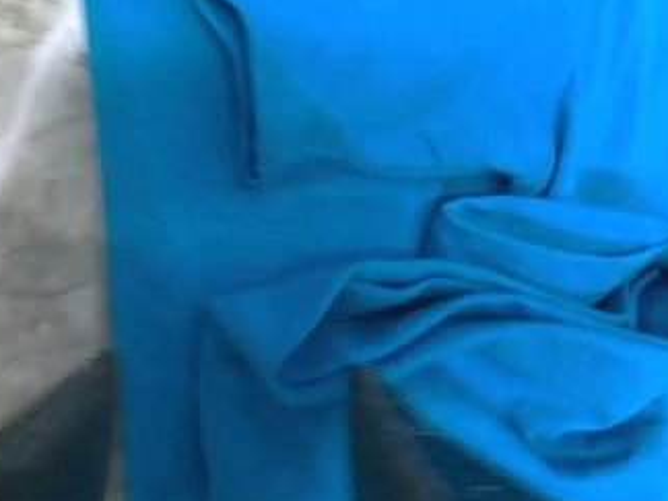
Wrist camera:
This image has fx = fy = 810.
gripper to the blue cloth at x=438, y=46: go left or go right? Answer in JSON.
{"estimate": "right"}
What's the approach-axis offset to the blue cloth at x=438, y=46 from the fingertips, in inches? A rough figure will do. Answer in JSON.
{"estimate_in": 3}
